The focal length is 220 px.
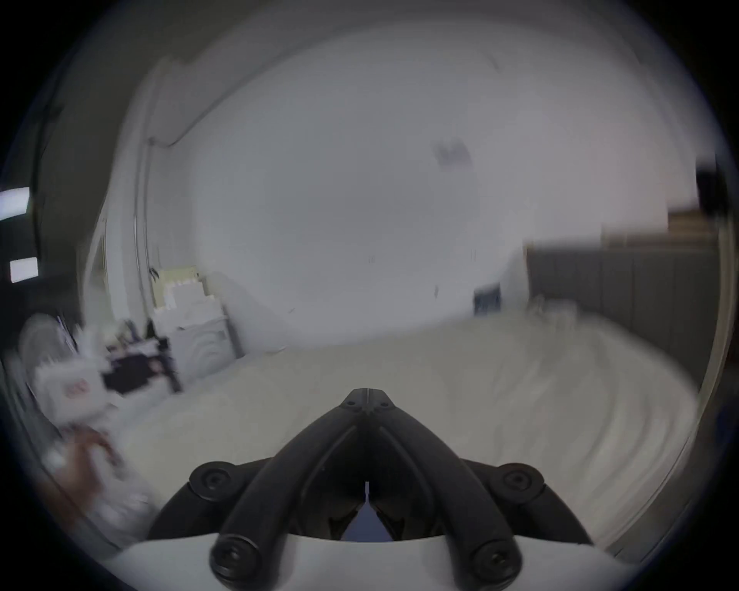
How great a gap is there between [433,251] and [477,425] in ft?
3.37

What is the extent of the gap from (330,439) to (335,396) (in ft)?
2.51

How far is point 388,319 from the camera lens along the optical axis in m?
1.36

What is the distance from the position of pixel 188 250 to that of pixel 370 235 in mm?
1850

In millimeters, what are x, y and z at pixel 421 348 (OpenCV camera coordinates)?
(258, 261, 1057)

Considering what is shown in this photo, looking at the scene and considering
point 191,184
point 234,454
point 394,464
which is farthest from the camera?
point 191,184

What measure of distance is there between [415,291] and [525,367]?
0.82 metres

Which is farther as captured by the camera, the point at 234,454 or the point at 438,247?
the point at 438,247

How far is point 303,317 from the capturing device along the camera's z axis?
1.47 meters

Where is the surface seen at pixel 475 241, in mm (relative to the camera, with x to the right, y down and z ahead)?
(646, -335, 1212)

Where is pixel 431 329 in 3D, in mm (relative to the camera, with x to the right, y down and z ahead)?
(381, 211, 1310)

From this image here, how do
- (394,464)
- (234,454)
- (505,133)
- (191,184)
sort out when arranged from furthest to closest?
(191,184) → (505,133) → (234,454) → (394,464)

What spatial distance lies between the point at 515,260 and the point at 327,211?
4.129ft

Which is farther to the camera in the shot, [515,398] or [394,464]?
[515,398]

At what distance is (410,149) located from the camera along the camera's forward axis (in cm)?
121.2

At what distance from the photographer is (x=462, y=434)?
16.68 inches

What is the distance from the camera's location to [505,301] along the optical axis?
120.8cm

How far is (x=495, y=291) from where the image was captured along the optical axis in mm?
1217

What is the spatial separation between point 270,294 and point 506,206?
173.8 cm

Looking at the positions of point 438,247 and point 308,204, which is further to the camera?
point 308,204

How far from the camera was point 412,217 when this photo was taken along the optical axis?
4.166 ft

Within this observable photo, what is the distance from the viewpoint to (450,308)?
128.0cm

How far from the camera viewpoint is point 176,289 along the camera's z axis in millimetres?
1123
